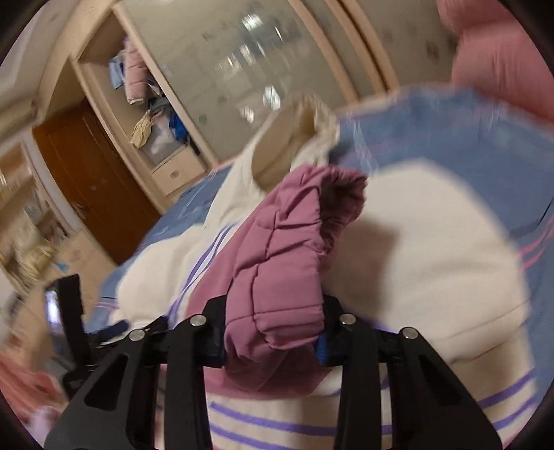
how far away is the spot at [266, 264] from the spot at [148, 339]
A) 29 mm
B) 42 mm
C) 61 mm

C

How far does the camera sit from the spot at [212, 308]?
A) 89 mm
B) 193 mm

A

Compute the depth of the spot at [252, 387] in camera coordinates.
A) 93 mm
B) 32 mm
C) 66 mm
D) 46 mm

A

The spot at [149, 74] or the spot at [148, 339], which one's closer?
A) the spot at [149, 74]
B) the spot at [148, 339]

B

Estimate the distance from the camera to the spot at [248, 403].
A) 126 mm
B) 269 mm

A

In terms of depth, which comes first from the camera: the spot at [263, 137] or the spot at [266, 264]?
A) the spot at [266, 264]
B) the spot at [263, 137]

A

